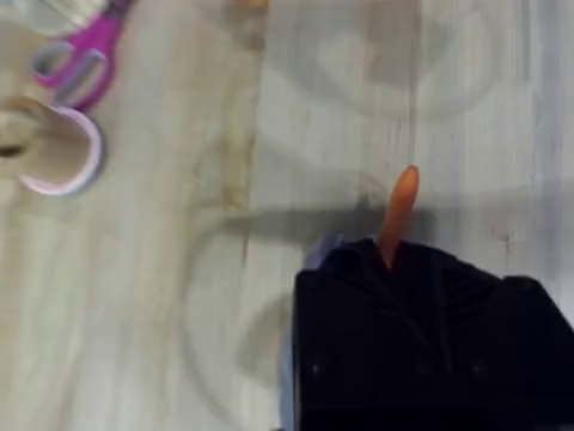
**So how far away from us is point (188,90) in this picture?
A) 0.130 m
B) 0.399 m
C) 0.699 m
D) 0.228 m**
B) 0.399 m

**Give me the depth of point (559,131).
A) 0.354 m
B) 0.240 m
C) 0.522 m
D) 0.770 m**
A) 0.354 m

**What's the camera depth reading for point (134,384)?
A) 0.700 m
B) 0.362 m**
B) 0.362 m

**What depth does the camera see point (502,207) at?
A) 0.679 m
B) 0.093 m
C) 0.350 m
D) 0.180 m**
C) 0.350 m

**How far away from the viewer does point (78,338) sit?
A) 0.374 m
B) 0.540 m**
A) 0.374 m

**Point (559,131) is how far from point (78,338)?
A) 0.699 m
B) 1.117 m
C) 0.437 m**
C) 0.437 m

